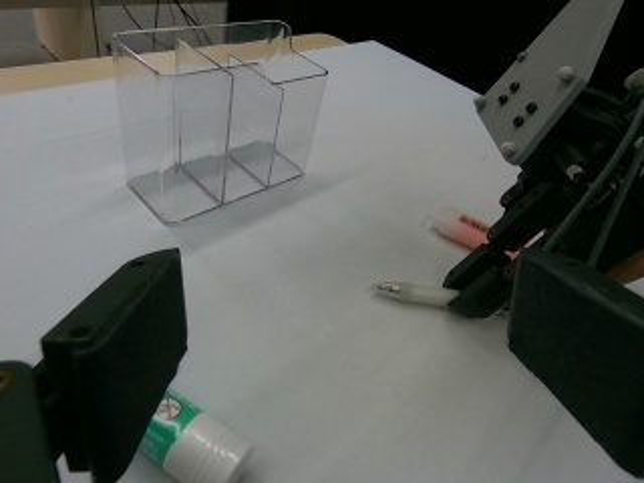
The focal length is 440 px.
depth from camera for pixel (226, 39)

11.6 in.

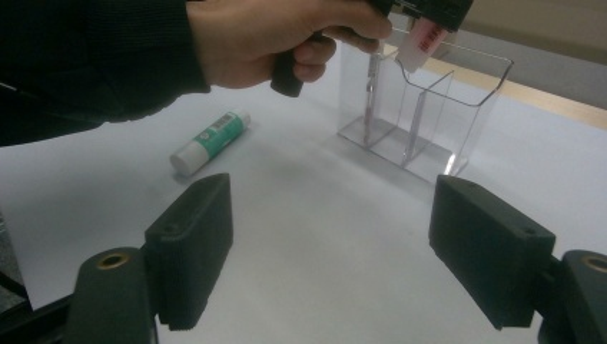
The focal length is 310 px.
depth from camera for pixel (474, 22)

59.0 in.

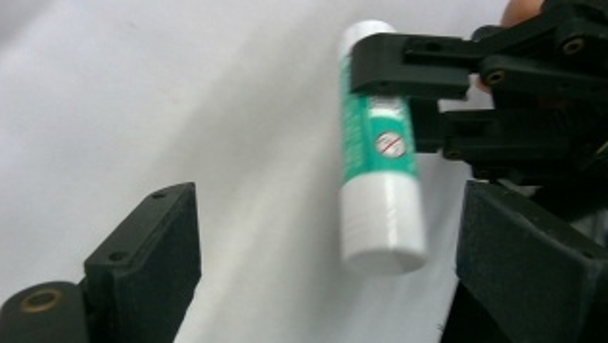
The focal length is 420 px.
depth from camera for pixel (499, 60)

4.8 in.

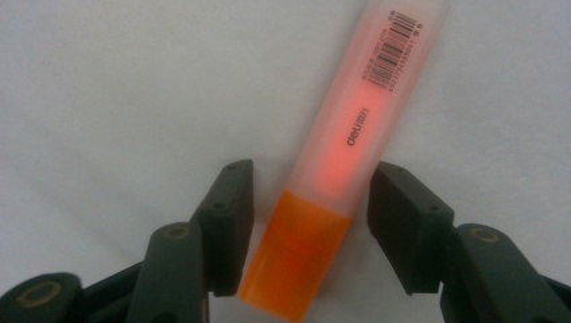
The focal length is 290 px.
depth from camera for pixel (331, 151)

3.7 in.

